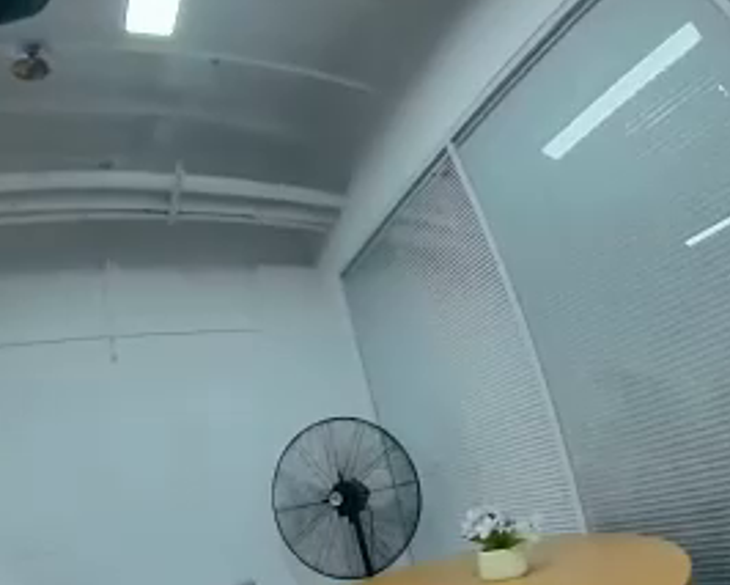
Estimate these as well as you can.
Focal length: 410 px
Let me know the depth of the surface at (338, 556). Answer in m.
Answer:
1.66
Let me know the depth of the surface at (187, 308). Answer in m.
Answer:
2.21
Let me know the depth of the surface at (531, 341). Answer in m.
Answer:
1.40
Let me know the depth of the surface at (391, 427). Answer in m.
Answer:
2.04
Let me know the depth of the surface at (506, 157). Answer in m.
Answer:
1.55
